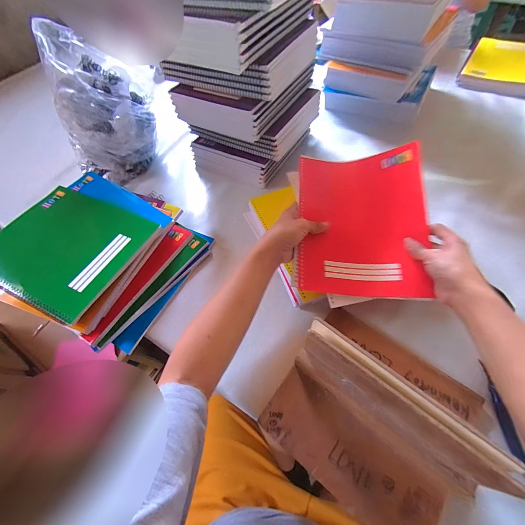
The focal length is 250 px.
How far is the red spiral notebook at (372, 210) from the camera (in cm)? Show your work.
Opposite edges: (411, 142), (410, 299)
Physical size ≈ 24.7 cm
Size in the image = √((411 − 410)² + (299 − 142)²) = 157 px
Depth = focal length × physical size ÷ size in the image = 250 × 24.7 ÷ 157 = 39.3 cm
